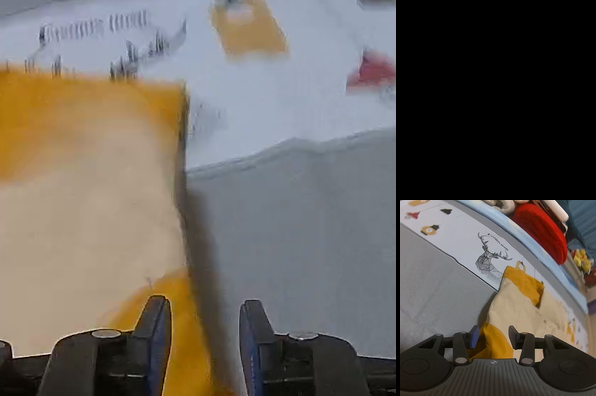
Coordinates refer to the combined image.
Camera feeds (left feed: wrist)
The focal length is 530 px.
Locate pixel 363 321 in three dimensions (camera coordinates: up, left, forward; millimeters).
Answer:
(-70, -94, 287)

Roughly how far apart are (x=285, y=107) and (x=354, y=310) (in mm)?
190

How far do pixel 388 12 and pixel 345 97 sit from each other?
16.4 centimetres

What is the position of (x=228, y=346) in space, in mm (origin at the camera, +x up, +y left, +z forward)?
(-82, -17, 287)

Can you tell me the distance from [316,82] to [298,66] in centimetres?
2.8

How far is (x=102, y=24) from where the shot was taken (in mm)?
551

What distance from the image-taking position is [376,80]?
43.5 centimetres

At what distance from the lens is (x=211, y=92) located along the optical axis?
1.459ft

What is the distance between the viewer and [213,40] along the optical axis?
0.501 meters

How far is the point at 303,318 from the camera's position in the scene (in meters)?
0.294

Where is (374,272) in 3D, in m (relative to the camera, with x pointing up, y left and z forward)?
(-0.045, -0.106, 0.309)

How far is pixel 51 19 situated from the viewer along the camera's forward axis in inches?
22.73

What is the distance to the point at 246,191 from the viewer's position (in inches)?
14.35

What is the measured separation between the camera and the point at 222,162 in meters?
0.387

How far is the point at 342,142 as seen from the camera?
388mm
